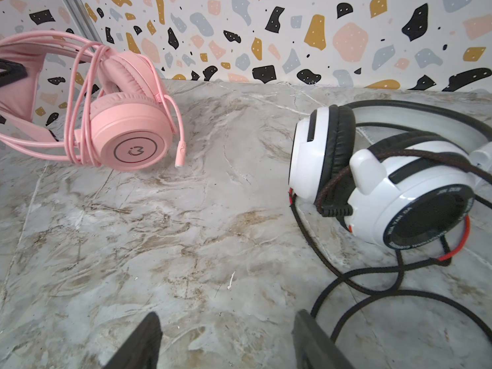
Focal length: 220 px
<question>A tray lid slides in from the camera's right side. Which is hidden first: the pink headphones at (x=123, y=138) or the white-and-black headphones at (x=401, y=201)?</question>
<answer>the white-and-black headphones</answer>
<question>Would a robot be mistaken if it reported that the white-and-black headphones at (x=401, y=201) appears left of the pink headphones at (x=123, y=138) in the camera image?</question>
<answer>yes</answer>
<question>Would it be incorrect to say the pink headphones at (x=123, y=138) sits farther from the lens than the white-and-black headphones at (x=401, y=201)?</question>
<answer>no</answer>
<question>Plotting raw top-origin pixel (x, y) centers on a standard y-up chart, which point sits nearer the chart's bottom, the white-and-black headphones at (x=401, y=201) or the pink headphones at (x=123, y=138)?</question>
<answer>the pink headphones</answer>
